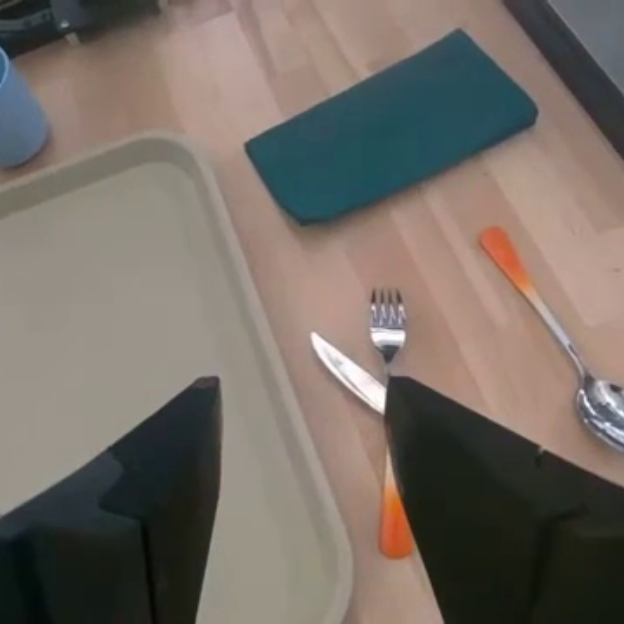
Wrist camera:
If the gripper visits the cutlery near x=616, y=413 and then comes home, is the outward part of the trip rightward as seen from the wrist camera?
Answer: yes
To hold on to the cutlery for as long as possible while panning, which way should the camera go, left or right?
Answer: right
